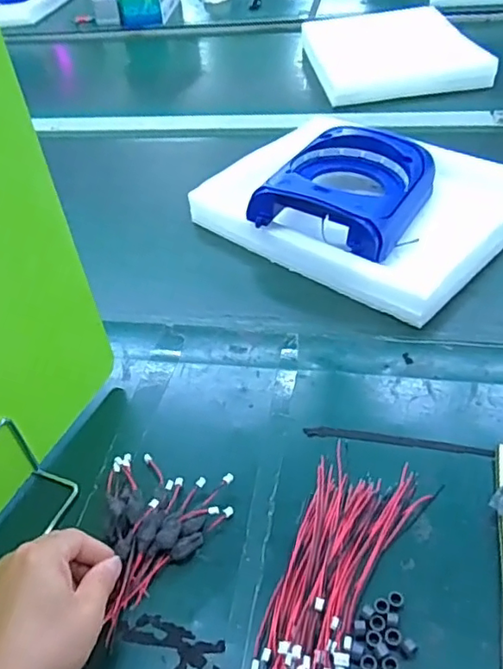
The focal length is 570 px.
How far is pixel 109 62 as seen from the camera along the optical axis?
1.42 meters

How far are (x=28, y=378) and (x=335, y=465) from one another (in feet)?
0.83

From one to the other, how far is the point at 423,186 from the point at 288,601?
1.628ft

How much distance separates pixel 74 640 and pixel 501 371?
413 mm

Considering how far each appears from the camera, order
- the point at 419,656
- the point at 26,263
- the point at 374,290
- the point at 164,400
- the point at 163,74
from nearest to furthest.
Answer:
the point at 419,656
the point at 26,263
the point at 164,400
the point at 374,290
the point at 163,74

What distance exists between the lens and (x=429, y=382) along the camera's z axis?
1.717 feet

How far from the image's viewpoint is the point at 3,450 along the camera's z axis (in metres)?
0.44

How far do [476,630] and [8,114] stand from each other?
441 mm

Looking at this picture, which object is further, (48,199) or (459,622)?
(48,199)

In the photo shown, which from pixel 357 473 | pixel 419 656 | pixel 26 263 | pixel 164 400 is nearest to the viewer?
pixel 419 656

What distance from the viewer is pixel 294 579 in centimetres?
39.3

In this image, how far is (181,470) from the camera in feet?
1.54

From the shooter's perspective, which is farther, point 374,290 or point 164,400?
point 374,290

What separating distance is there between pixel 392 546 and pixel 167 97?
132.2 cm

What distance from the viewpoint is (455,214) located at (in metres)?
0.67

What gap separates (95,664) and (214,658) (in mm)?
78

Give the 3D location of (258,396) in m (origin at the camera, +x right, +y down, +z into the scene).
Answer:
(0.006, 0.057, 0.527)

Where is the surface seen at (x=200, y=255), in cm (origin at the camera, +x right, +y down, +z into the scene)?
(-6.7, -10.4, 75.4)

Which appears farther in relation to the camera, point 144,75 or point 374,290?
point 144,75

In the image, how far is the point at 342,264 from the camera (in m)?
0.62

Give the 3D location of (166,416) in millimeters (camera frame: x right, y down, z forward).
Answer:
(-77, 76, 520)

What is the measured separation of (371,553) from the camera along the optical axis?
1.323ft

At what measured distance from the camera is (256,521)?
1.426 ft
